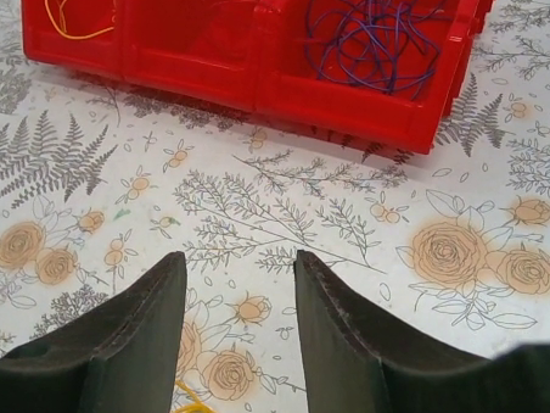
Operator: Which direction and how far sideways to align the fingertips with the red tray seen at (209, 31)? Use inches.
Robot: About 1.2 in left.
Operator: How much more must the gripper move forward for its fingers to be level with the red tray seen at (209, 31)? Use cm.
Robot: Estimated 31.4 cm.
